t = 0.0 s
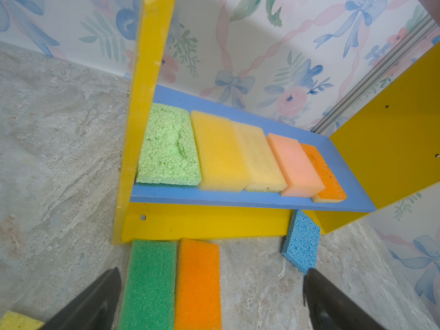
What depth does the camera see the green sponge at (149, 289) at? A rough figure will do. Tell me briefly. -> The depth is 0.25 m.
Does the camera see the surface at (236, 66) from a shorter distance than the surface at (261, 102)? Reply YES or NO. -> YES
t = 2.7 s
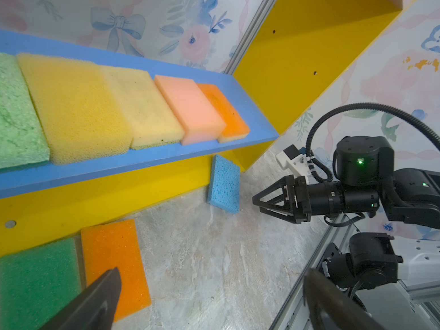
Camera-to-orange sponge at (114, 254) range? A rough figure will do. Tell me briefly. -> 0.25 m or so.
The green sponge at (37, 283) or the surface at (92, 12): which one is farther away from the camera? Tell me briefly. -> The surface at (92, 12) is further away.
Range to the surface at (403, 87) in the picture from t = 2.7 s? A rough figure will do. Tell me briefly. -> I'd say 0.56 m.
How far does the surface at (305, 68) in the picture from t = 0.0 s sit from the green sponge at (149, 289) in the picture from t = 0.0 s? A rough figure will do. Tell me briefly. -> approx 0.75 m
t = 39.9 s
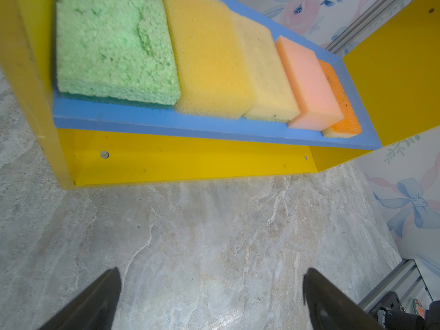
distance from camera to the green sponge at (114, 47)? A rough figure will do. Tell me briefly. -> About 0.12 m from the camera.
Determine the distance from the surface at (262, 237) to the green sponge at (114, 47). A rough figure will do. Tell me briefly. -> Just about 0.32 m.
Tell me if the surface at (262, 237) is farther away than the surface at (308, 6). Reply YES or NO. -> NO
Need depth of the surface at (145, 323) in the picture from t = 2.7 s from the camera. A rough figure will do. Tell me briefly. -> I'd say 0.24 m.
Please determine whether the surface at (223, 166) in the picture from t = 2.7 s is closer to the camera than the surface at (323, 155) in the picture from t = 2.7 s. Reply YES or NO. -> YES
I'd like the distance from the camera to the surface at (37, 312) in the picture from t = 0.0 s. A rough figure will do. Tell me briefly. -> Roughly 0.21 m.
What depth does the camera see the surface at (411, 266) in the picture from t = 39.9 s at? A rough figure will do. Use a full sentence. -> The camera is 0.59 m from the surface at (411, 266) in the picture from t = 39.9 s.
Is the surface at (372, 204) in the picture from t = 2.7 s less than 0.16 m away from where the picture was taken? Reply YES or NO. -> NO
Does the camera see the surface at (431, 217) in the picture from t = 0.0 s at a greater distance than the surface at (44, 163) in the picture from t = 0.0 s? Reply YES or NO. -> YES
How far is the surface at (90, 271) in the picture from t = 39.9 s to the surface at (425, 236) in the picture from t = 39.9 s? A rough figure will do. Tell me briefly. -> I'd say 0.85 m.
